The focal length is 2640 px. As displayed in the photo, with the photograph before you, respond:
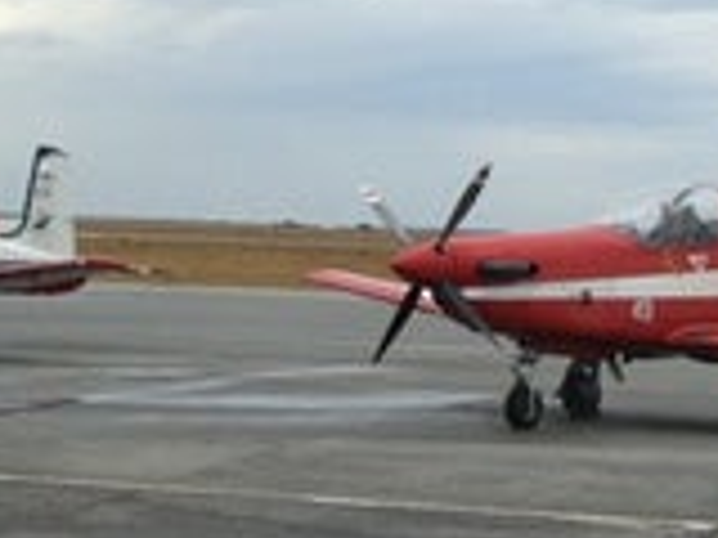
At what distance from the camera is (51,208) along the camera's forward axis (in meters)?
37.7

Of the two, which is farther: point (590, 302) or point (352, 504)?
point (590, 302)

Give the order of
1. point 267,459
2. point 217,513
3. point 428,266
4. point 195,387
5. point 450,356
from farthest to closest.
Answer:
point 450,356 → point 195,387 → point 428,266 → point 267,459 → point 217,513

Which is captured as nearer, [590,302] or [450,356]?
[590,302]

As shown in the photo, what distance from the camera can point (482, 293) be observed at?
24.0m

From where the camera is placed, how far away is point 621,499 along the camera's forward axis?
18.3 metres

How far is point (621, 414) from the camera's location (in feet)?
88.1

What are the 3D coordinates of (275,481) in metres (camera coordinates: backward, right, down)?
(-18.56, -0.58, 1.50)

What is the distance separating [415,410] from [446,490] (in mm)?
7740

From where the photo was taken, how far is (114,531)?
15.4 metres

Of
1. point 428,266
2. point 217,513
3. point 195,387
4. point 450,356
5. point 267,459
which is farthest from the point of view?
point 450,356

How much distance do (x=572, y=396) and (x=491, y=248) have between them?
2070mm

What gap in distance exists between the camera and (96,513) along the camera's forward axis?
638 inches

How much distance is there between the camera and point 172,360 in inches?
1337

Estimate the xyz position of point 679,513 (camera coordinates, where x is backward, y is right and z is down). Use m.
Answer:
(-17.59, 2.10, 1.61)

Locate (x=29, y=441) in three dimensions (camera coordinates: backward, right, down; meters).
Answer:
(-20.94, -2.63, 1.38)

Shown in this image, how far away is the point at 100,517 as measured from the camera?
1599cm

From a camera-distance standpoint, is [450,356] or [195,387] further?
[450,356]

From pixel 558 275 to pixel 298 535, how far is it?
358 inches

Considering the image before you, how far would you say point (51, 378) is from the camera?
29.6 metres

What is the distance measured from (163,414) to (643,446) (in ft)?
14.7

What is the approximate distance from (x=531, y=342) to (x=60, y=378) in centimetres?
702

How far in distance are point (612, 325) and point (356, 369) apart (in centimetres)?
904
